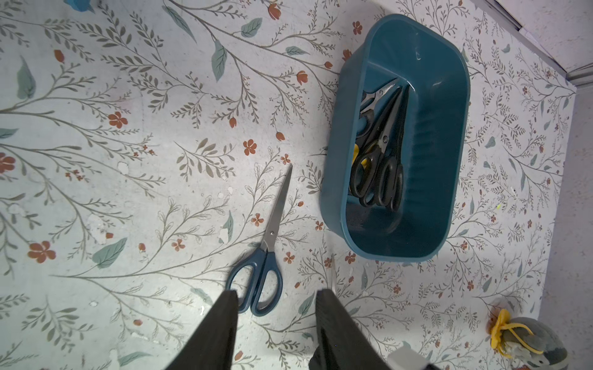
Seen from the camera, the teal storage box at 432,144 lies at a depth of 28.3cm.
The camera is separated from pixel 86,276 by 18.6cm.
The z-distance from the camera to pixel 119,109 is 18.8cm.
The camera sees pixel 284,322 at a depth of 24.9cm.
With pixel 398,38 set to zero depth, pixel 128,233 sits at -4.3cm.
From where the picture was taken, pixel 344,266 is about 27.2cm away.
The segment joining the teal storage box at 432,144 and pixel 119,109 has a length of 36.5cm.
